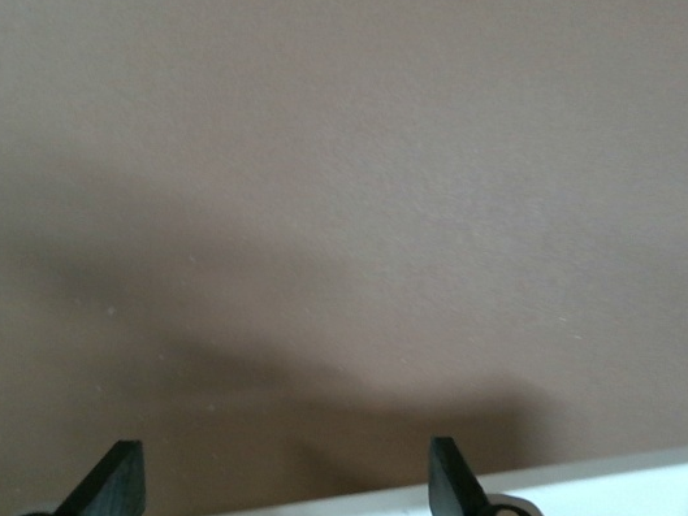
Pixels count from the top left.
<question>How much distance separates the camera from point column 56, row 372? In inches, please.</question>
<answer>8.7 in</answer>
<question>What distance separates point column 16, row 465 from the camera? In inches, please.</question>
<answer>8.8 in</answer>
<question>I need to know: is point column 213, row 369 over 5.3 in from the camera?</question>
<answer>yes</answer>
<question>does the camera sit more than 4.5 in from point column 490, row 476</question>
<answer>yes</answer>
